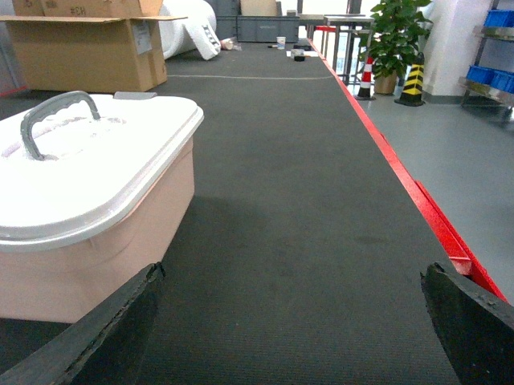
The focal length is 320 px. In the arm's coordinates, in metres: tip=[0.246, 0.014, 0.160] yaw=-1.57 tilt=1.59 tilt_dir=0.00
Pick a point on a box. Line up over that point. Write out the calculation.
Box: pixel (89, 233)
Going straight down, the gripper lands: below the picture
Gap right in the picture ≈ -0.136 m
Gap up in the picture ≈ 0.112 m
Picture right, in the arm's axes = (cos(yaw), sin(yaw)) = (cos(-1.57), sin(-1.57)) = (0.001, -1.000)
Picture up, in the arm's axes = (-sin(yaw), cos(yaw)) = (1.000, 0.001)
Move = gap right × picture right + gap up × picture up = -0.136 × (0.001, -1.000) + 0.112 × (1.000, 0.001) = (0.112, 0.136) m
Goal = tip + move = (0.246, 0.014) + (0.112, 0.136) = (0.358, 0.150) m
Distance to move = √(0.112² + 0.136²) = 0.176 m
Already lined up (within 0.02 m)? 0.176 ≥ 0.02, so no
